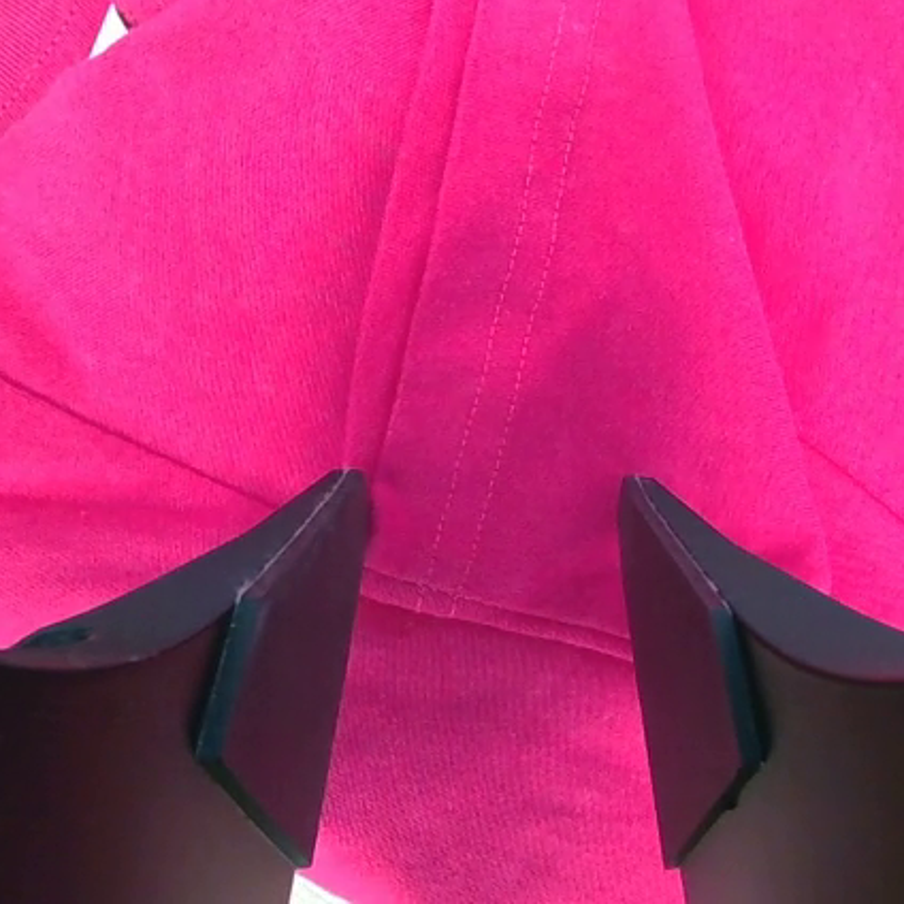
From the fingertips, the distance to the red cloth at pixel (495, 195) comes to 52 mm.
